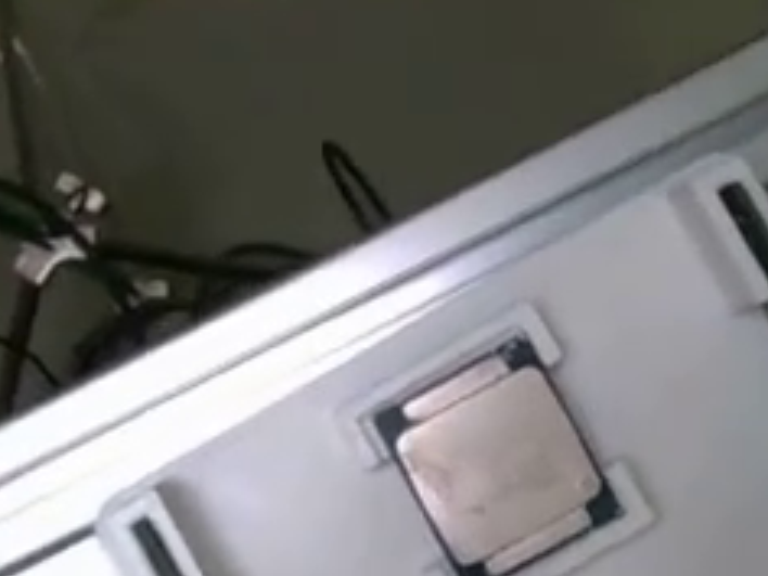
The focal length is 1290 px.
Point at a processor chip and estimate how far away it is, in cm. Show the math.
Location: (509, 486)
Opposite edges: (451, 375), (544, 554)
Apparent size = √((544 - 451)² + (554 - 375)²) = 202 px
Real size ≈ 5.1 cm
Distance from the camera = focal length · real size / apparent size = 1290 · 5.1 / 202 = 32.6 cm
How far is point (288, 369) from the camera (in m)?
0.348
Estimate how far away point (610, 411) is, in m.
0.335
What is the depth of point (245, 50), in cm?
123.7
